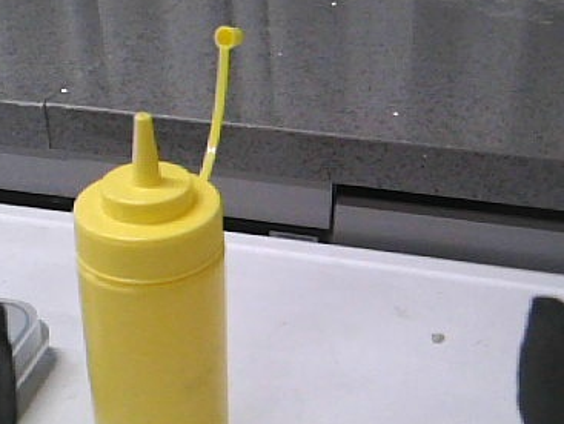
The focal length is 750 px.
(1) What's the distance from my viewpoint to pixel [295, 103]? I need it in millimeters.
Solution: About 583 mm
(2) Does the camera see pixel [474, 183] from a shorter distance than pixel [303, 417]?
Solution: No
(3) Compared with pixel [271, 123], is pixel [309, 59] closer to the camera?
Solution: No
(4) Less than 1000 mm between the lens and pixel [231, 66]?
Solution: Yes
(5) camera to pixel [277, 155] distance pls
I need it in millimeters.
Solution: About 552 mm
(6) Next, the distance between pixel [303, 417] and pixel [271, 123]. I need it in millimeters.
Solution: About 211 mm
(7) How far does pixel [474, 183] sit from pixel [295, 103]? I need it in millimeters.
Solution: About 148 mm
